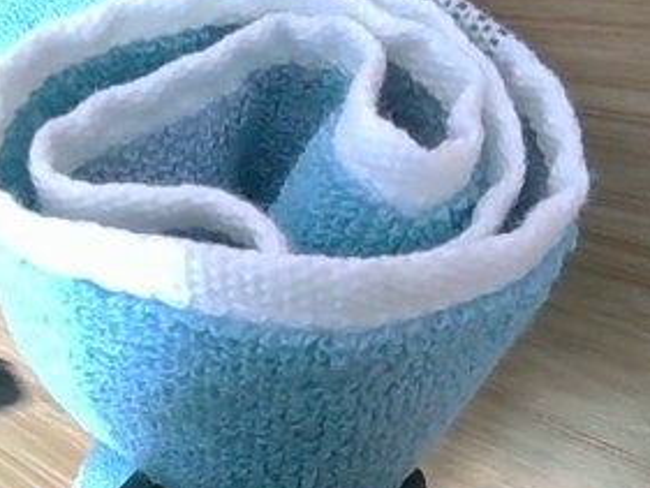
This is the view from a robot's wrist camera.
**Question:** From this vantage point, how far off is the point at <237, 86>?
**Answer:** 10.5 cm.

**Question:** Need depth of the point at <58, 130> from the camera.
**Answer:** 9.4 cm.

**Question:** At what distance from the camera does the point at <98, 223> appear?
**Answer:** 8.9 cm.

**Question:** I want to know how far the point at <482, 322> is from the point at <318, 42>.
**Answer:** 3.8 cm.

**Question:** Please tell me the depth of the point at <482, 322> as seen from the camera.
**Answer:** 8.5 cm.

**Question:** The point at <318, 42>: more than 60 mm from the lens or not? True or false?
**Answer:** True.

